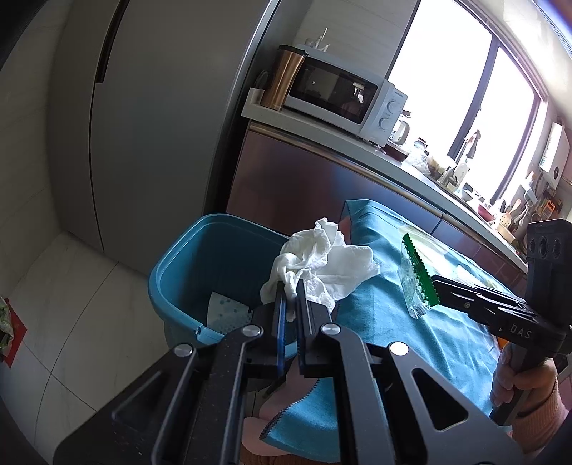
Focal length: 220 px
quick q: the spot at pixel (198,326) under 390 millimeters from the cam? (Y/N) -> Y
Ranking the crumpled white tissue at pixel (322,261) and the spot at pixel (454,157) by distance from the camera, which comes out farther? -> The spot at pixel (454,157)
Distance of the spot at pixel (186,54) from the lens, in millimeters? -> 359 millimeters
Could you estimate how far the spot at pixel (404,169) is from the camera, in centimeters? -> 61.9 centimeters
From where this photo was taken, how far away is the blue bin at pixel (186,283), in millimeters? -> 299 millimeters
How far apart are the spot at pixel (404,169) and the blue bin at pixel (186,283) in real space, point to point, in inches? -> 26.5 inches
